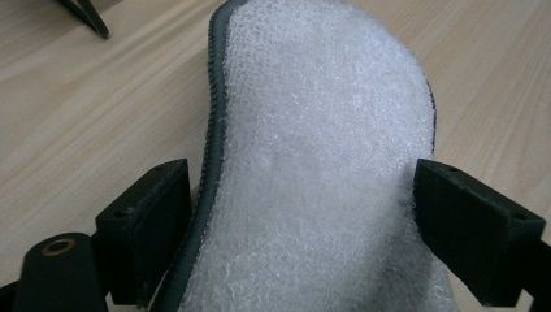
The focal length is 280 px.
Prompt: Is the fleecy insole located at (312,161) at less than 0.04 metres from the camera?
[A] No
[B] Yes
Response: A

Prompt: Is it the case that the spot at (473,224) lies farther from the camera than the spot at (61,16)?
[A] No
[B] Yes
Response: A

Prompt: Kindly provide the distance between the fleecy insole located at (312,161) and the spot at (61,16).
[A] 0.29 metres
[B] 0.60 metres
[C] 0.07 metres
[D] 0.14 metres
Response: D

Prompt: Could you estimate how far the spot at (508,72) is from the camera?
[A] 0.15 metres
[B] 0.07 metres
Response: A

